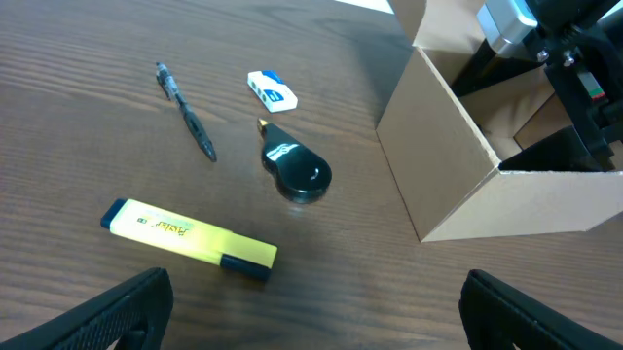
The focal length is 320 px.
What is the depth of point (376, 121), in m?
0.352
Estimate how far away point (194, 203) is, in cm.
23.9
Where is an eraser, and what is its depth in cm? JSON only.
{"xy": [275, 95], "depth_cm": 31.5}
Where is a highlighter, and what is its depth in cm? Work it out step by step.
Pixel: (134, 220)
Endpoints: (107, 212), (272, 263)
Size in pixels = √((272 - 107)² + (263 - 212)²) = 173 px
Real size ≈ 11.4 cm
Distance from the camera = focal length × real size / size in pixels = 320 × 11.4 / 173 = 21.1 cm
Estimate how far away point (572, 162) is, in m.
0.197
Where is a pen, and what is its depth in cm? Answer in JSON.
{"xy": [163, 76], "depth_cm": 30.9}
